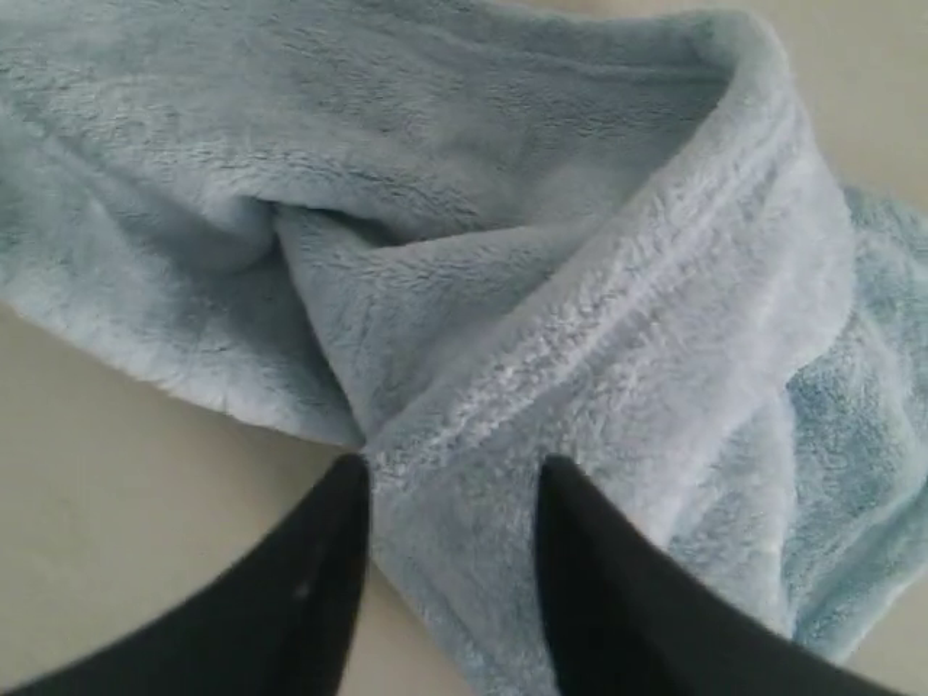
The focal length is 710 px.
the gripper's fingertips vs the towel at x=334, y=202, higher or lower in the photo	lower
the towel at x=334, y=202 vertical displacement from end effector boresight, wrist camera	3 cm up
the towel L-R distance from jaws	4 cm left
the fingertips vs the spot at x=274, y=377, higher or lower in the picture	lower
